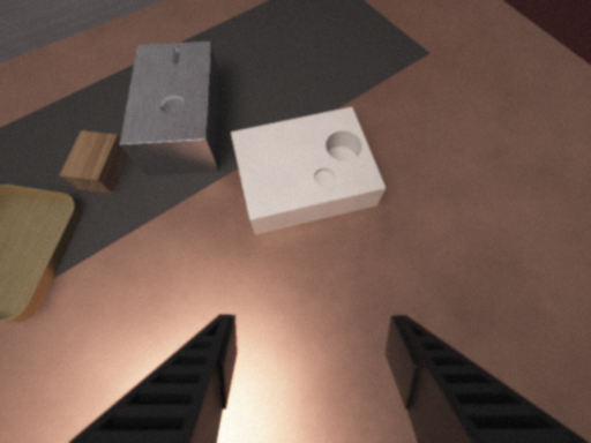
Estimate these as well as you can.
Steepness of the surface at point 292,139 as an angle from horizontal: 0°
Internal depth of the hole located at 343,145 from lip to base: 0.03m
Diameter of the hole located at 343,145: 0.04m
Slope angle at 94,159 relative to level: 0°
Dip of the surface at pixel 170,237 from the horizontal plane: 0°
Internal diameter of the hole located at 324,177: 0.02m
